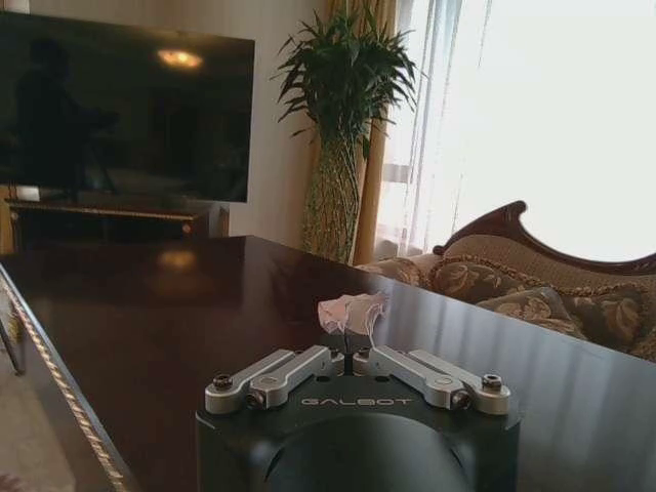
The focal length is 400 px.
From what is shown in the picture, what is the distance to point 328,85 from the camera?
202.2 cm

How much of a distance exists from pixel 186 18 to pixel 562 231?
94.92 inches

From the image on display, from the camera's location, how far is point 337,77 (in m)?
1.976

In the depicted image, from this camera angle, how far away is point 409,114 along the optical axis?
8.758 ft

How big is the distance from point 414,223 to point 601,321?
152.7 centimetres

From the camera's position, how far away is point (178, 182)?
2.378 m

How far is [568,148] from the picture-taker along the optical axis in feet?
6.652

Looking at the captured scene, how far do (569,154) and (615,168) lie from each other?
8.48 inches

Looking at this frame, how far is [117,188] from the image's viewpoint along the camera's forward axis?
2.305 meters

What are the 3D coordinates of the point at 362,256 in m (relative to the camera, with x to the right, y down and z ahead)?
(0.286, 0.056, 2.902)

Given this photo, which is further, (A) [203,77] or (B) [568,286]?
(A) [203,77]

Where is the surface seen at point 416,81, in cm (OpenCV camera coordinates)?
(60.9, -108.8, 259.0)

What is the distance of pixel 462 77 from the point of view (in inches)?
93.69

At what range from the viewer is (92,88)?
2.141 m

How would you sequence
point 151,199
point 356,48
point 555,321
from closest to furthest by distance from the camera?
point 555,321 < point 356,48 < point 151,199

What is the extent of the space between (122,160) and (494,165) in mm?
2125

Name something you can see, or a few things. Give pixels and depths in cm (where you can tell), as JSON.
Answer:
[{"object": "plant", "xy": [344, 133], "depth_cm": 211.1}, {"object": "tabletop", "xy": [155, 306]}]

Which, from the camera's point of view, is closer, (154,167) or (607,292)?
(607,292)
